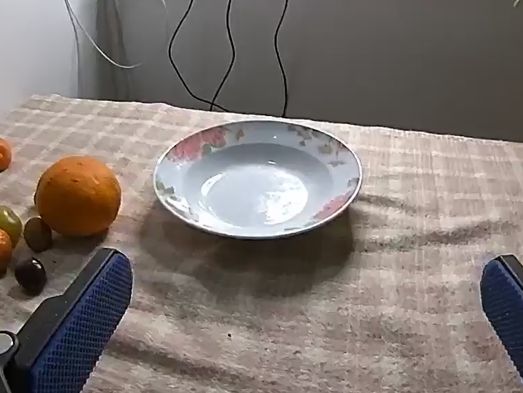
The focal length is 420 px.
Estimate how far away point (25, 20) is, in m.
0.558
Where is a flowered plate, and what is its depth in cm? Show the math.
Location: (249, 176)
Opposite edges: (154, 179), (360, 179)
Size in pixels = 360 - 154 = 206 px
Physical size ≈ 17.5 cm
Distance = focal length · physical size / size in pixels = 420 · 17.5 / 206 = 35.7 cm
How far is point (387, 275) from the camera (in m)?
0.293
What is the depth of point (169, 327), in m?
0.242
